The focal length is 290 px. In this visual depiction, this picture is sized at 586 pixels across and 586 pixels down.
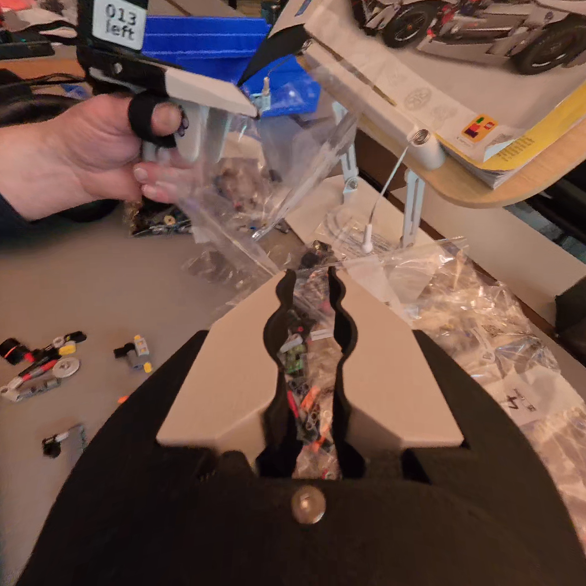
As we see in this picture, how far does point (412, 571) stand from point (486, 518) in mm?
15

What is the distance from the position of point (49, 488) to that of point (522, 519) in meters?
0.29

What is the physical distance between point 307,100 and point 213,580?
69.8 centimetres

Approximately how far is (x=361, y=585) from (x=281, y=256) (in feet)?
1.12

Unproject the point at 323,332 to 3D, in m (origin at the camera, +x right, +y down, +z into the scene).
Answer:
(0.029, 0.037, 0.269)

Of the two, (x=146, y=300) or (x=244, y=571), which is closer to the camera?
(x=244, y=571)

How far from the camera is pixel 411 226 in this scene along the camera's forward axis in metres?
0.34

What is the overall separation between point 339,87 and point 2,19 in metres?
0.80

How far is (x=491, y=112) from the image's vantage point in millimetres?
189

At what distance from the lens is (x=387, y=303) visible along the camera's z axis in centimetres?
28.8

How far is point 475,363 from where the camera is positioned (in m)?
0.26

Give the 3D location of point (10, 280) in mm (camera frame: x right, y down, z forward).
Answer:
(-287, -12, 321)

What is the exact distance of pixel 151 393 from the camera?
0.07 m

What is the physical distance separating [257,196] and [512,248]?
37.4 cm

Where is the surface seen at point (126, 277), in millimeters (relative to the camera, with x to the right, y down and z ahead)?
(-180, -16, 334)

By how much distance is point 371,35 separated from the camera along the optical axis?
0.842ft

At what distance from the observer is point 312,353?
26.6cm

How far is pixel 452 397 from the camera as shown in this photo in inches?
2.74

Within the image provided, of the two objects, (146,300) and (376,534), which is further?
(146,300)

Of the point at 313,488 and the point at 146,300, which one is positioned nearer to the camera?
the point at 313,488

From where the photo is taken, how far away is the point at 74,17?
26.11 inches
